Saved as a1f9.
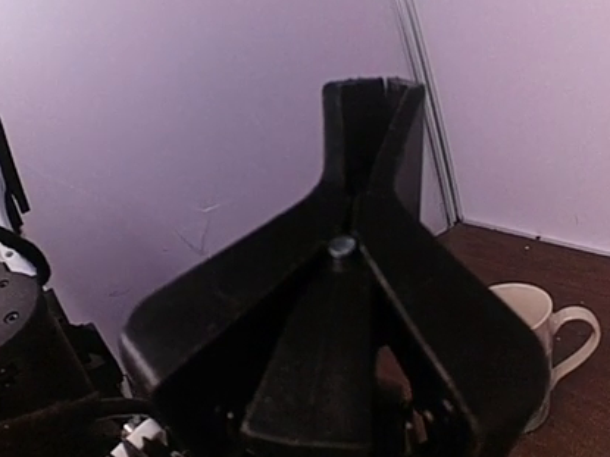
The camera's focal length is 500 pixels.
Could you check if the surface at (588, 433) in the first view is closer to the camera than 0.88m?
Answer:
Yes
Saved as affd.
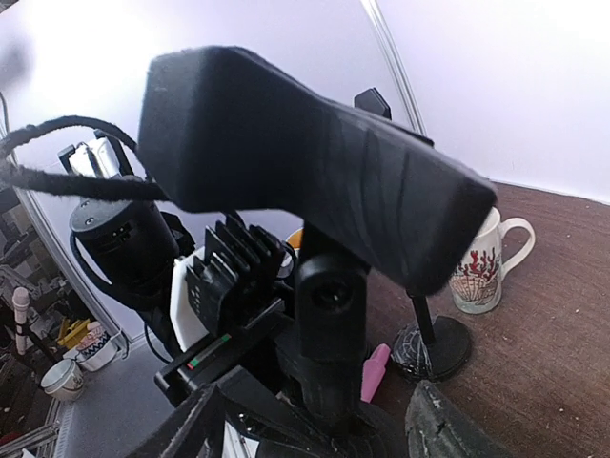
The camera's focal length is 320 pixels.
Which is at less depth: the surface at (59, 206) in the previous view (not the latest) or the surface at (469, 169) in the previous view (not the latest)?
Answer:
The nearer one is the surface at (59, 206) in the previous view (not the latest).
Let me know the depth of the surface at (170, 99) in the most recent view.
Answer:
Its depth is about 0.059m.
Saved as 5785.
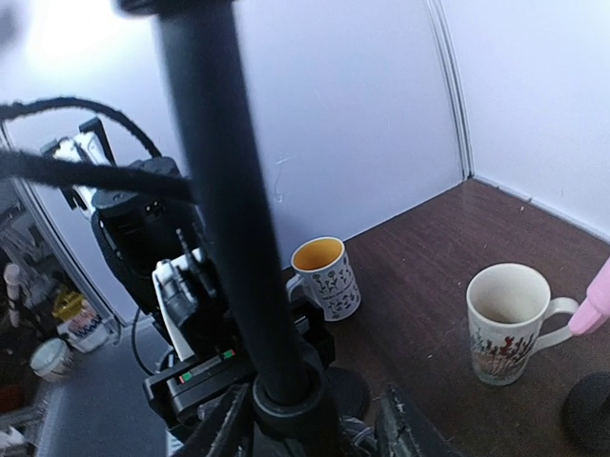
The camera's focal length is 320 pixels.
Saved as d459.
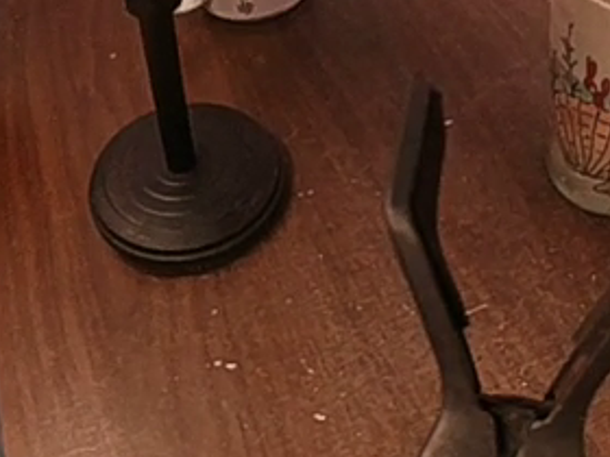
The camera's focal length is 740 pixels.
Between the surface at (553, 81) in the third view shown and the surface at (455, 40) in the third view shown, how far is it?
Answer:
They're about 0.285m apart.
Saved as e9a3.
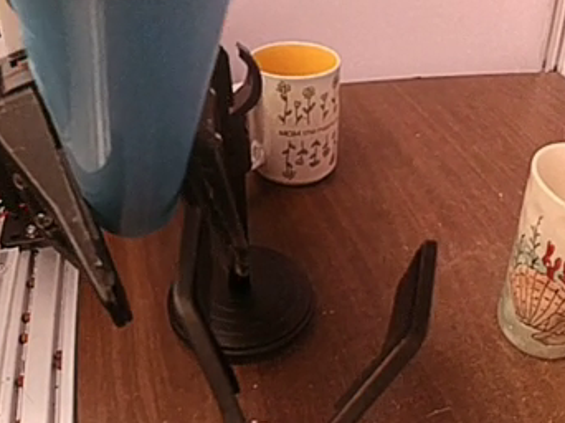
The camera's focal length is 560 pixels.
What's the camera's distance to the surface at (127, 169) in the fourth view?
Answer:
0.417m from the camera.
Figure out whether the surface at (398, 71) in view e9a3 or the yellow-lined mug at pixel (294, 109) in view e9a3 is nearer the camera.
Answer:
It looks like the yellow-lined mug at pixel (294, 109) in view e9a3 is nearer.
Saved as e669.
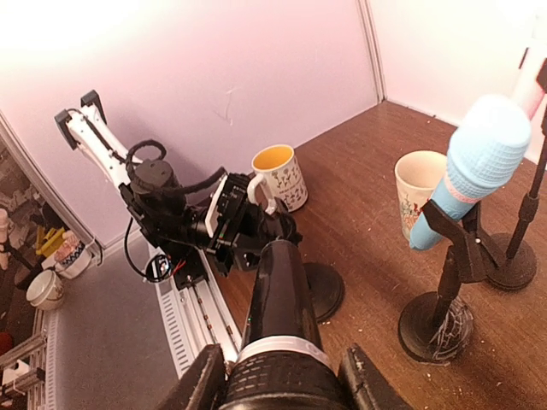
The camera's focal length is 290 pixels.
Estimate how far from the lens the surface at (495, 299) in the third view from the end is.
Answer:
Estimated at 0.353m.
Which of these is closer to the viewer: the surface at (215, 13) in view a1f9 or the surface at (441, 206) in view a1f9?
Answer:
The surface at (215, 13) in view a1f9 is nearer.
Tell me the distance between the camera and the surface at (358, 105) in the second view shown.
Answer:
Roughly 0.260m from the viewpoint.
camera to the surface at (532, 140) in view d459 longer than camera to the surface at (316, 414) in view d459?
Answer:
Yes
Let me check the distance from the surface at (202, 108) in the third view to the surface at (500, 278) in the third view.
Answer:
~0.378m
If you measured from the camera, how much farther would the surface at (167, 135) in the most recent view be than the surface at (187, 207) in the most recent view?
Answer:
About 0.303m further away.
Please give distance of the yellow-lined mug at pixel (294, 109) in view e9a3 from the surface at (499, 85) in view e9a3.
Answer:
About 0.414m, straight-line.
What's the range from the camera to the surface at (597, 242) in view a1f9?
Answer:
Looks like 0.725m.
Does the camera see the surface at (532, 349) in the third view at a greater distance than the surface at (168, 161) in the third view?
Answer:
Yes
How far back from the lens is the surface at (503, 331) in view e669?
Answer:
Roughly 0.292m from the viewpoint.
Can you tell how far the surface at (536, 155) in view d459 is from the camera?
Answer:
Approximately 0.404m.
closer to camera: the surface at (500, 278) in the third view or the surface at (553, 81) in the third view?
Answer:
The surface at (500, 278) in the third view is closest.
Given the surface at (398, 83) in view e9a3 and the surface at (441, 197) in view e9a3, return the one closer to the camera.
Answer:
The surface at (441, 197) in view e9a3 is closer.
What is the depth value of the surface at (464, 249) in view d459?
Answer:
It's about 0.373m away.
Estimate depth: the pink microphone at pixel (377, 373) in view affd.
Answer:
It's 0.381m away.
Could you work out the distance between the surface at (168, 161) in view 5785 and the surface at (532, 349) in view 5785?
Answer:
Approximately 0.406m.
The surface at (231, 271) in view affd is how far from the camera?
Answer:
The surface at (231, 271) in view affd sits about 0.107m away.
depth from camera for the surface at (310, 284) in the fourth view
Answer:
It's roughly 0.374m from the lens.
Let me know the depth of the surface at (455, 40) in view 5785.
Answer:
I'd say 0.643m.
